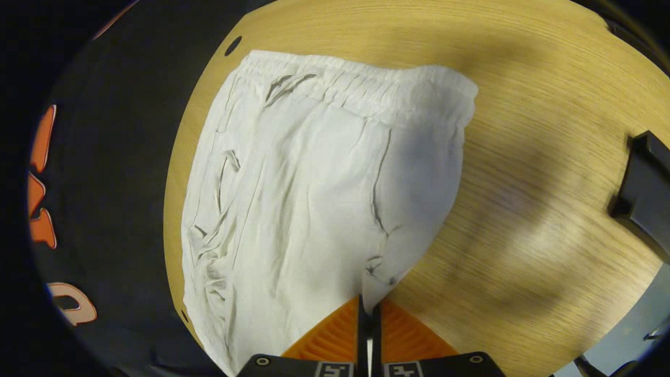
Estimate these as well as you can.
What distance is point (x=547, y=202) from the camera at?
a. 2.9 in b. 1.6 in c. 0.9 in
a
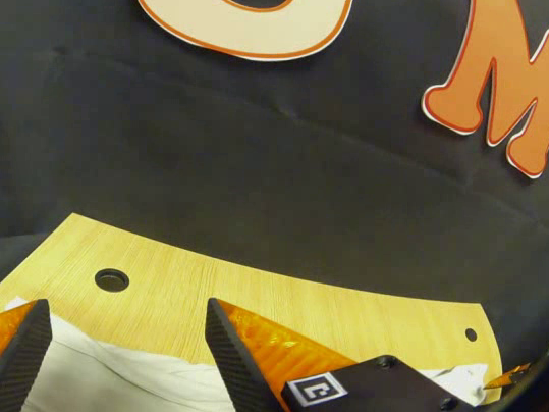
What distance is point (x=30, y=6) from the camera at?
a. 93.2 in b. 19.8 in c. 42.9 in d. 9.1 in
d
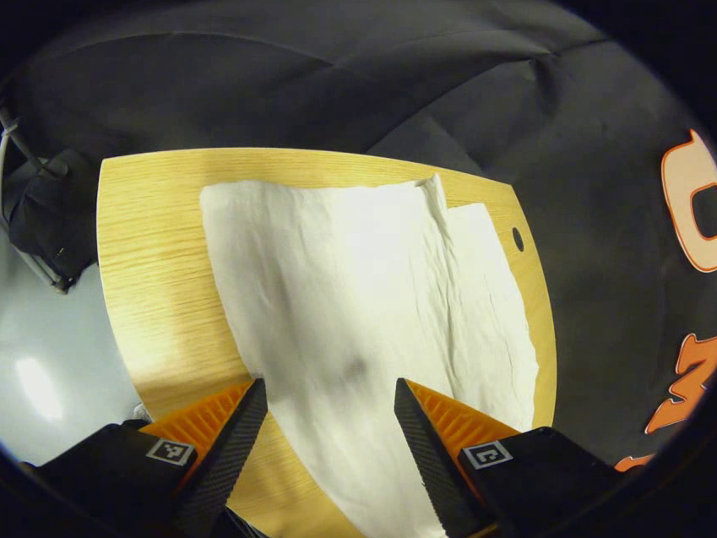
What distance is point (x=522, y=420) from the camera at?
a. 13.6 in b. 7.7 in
a
